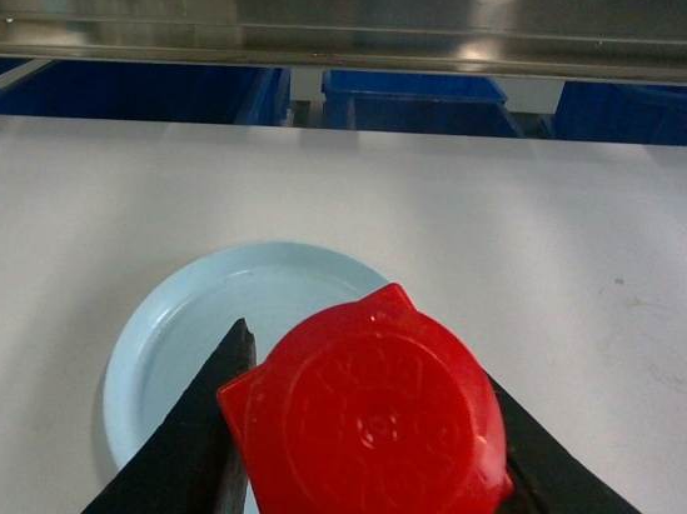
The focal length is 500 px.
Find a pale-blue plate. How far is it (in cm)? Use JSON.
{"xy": [188, 340], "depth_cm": 29.8}
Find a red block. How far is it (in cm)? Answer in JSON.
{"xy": [368, 415], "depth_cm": 6.2}
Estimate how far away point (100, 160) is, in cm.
43.8
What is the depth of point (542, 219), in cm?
40.0
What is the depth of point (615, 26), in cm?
37.0
